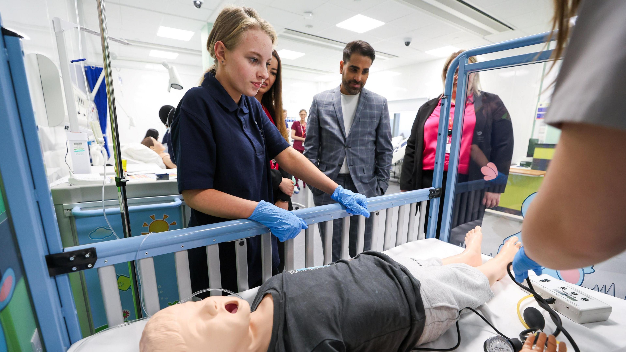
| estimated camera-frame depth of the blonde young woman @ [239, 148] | 99.2 centimetres |
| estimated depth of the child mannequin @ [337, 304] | 82.6 centimetres |
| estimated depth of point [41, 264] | 74.2 centimetres |
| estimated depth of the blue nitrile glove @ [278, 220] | 96.6 centimetres |
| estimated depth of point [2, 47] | 66.2 centimetres |
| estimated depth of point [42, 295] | 75.3 centimetres |
